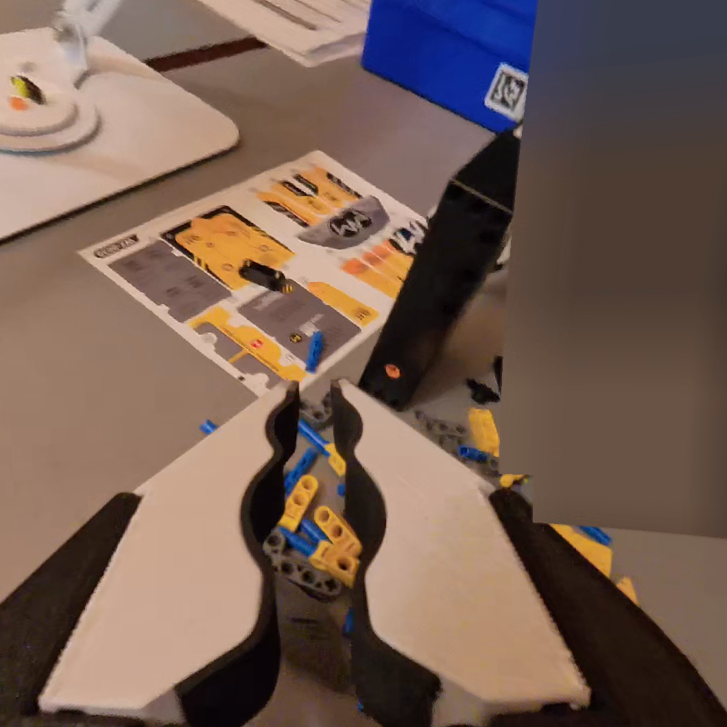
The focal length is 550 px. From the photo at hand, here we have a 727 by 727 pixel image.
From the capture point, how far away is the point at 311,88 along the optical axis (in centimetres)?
46.7

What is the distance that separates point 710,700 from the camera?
6.3 cm

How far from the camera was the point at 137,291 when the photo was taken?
10.36 inches

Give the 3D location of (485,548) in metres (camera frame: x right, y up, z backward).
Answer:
(0.018, -0.029, -0.083)

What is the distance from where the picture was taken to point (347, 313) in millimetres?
296

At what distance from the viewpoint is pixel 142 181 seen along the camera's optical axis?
1.042ft

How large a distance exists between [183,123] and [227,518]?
0.35m

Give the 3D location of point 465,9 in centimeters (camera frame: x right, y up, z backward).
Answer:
(7.1, 25.4, -46.0)

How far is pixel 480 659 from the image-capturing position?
0.213ft

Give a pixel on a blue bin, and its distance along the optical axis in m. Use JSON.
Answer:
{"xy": [453, 5], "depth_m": 0.463}

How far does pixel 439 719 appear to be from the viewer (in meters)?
0.06

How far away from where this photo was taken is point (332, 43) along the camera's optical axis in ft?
1.77
